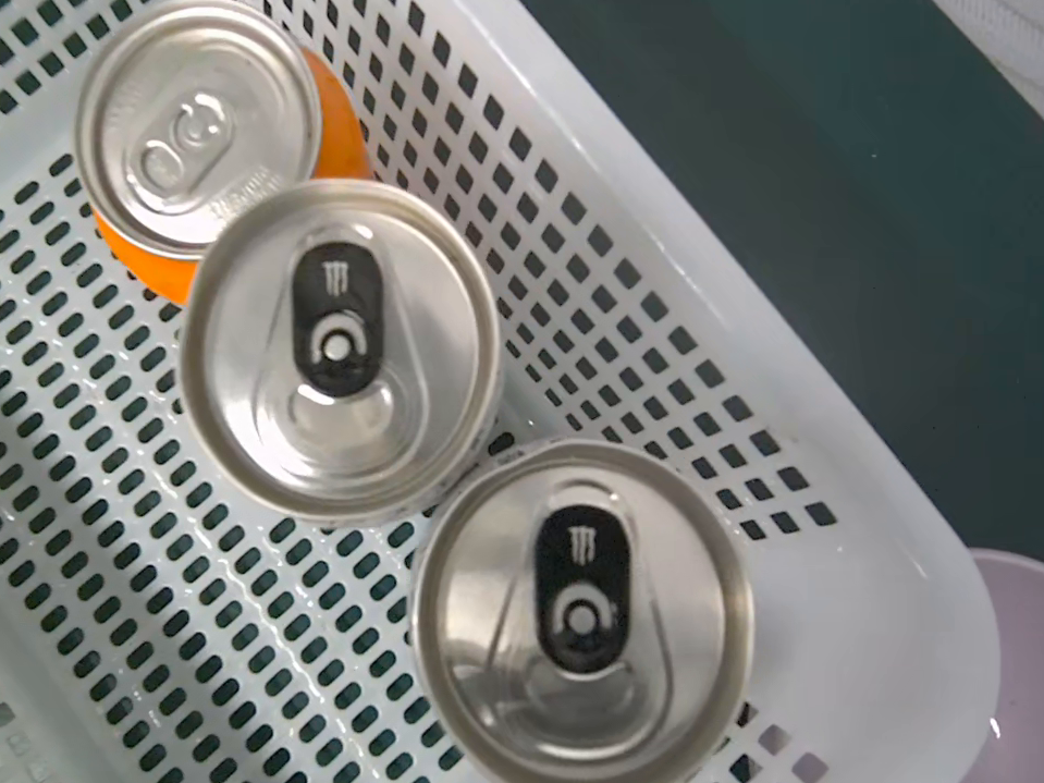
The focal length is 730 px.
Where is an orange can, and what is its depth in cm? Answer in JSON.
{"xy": [212, 110], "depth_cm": 16.1}
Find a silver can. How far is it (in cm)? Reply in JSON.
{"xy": [582, 596], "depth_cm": 11.9}
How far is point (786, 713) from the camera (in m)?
0.194
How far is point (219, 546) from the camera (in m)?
0.270
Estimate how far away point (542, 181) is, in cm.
20.4
